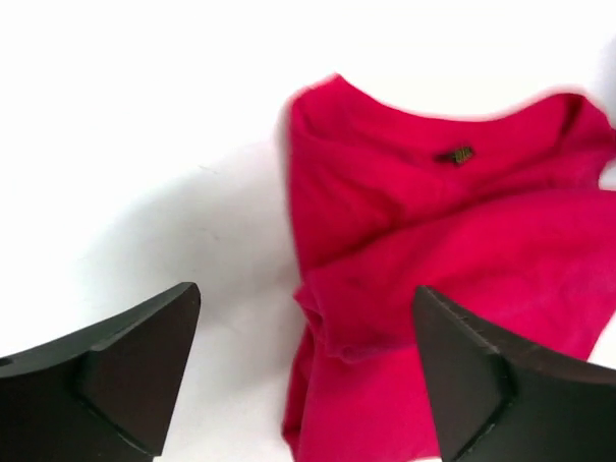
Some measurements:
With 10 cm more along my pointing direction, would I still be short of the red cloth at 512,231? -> no
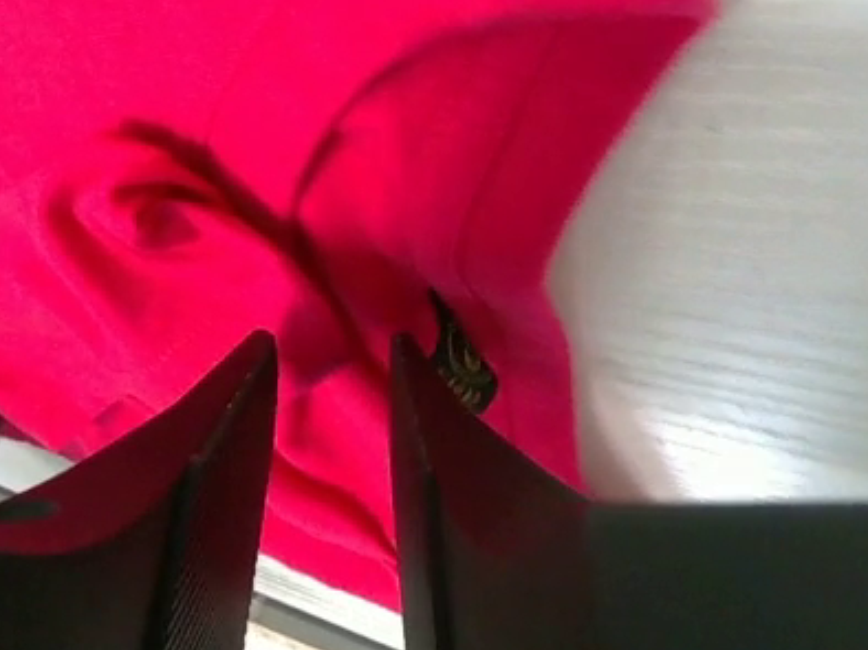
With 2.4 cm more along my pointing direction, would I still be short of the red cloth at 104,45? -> yes
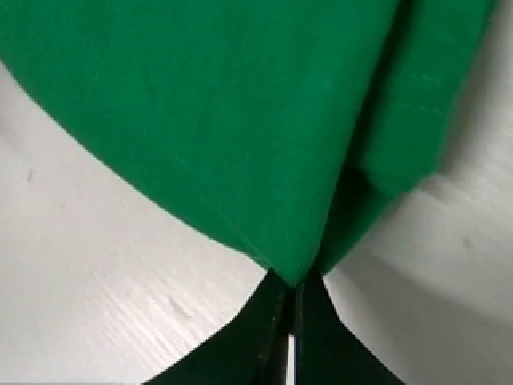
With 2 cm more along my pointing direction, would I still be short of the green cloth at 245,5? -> yes
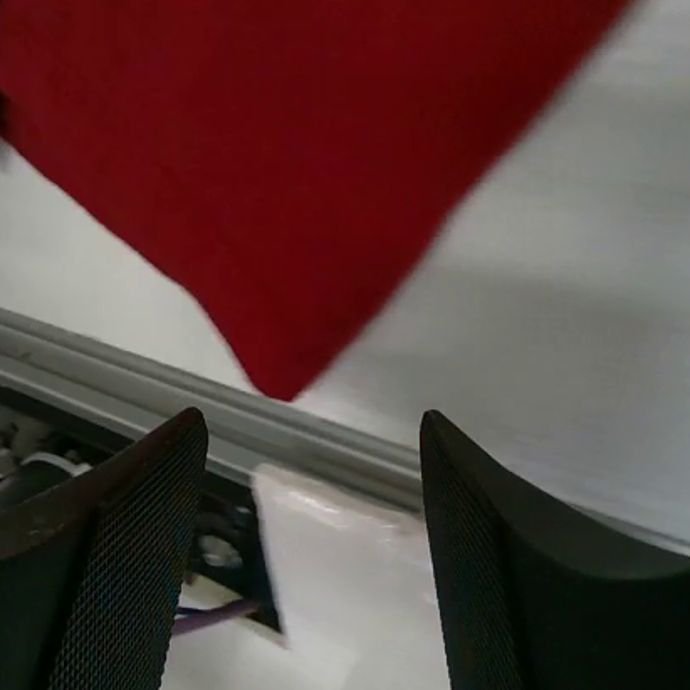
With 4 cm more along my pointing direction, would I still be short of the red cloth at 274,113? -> yes
